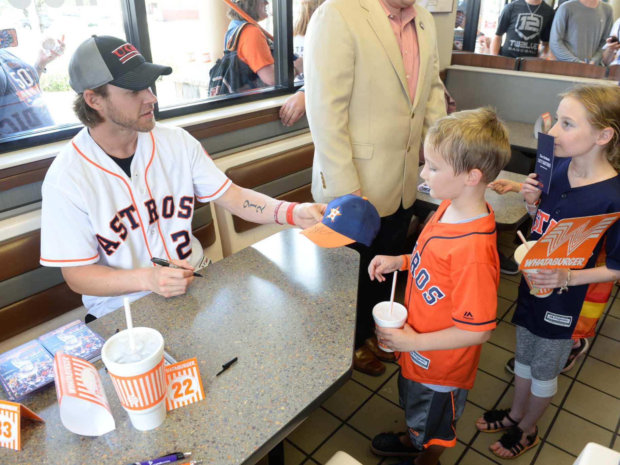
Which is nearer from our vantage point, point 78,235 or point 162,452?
point 162,452

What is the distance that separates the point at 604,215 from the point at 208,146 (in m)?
1.79

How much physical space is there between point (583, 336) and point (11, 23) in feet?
8.25

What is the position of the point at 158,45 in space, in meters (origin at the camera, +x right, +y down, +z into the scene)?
(-0.76, -0.94, 2.26)

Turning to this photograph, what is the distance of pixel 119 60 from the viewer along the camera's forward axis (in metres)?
1.50

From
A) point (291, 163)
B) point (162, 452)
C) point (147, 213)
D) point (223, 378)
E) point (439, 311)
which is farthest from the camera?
point (291, 163)

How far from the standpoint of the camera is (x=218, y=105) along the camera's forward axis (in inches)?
99.7

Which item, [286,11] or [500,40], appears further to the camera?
[500,40]

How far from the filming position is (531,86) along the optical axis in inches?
150

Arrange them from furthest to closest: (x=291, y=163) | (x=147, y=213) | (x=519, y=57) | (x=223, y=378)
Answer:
(x=519, y=57) > (x=291, y=163) > (x=147, y=213) > (x=223, y=378)

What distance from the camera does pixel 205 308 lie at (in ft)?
4.42

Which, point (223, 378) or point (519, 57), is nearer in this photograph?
point (223, 378)

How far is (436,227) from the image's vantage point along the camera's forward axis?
4.60 feet

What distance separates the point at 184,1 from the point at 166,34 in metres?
0.26

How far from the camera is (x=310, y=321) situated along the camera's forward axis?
129cm

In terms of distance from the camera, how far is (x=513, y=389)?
2259 millimetres

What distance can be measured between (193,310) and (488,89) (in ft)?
12.0

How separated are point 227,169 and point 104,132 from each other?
76 centimetres

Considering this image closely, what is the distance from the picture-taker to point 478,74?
4053 mm

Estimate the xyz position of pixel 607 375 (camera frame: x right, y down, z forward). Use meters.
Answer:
(1.56, 0.75, 2.36)

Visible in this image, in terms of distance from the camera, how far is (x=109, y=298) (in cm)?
163

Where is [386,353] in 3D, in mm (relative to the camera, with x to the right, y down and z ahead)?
(405, 643, 2382)

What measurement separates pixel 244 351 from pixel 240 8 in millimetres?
2261
